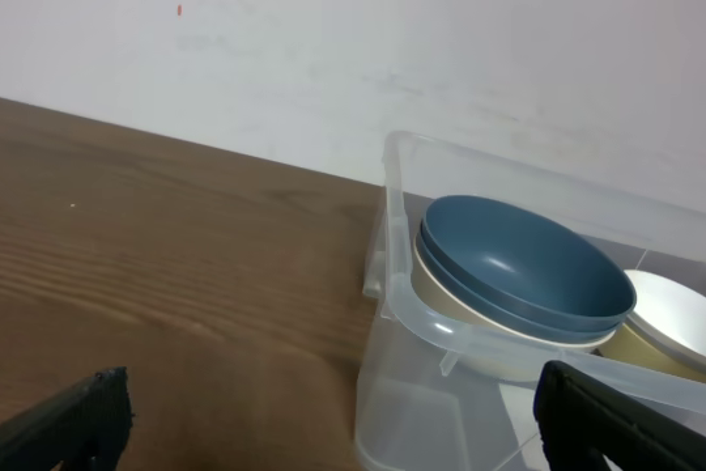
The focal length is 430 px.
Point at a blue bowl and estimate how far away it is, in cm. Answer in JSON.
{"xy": [521, 262], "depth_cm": 39.5}
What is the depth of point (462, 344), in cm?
17.4
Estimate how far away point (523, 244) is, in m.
0.396
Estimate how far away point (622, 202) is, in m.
0.409
